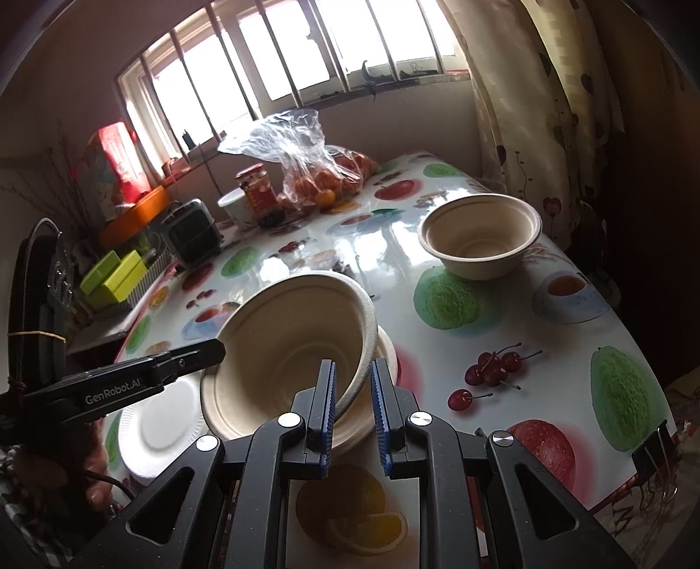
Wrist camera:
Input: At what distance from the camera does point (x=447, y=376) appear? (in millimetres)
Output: about 197 mm
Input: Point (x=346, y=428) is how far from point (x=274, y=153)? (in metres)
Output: about 0.565 m
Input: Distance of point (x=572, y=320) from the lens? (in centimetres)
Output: about 17.6 cm
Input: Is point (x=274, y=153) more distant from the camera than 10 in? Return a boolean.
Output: true
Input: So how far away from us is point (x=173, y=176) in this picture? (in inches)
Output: about 28.0 in
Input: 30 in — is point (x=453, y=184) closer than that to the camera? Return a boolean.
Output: true
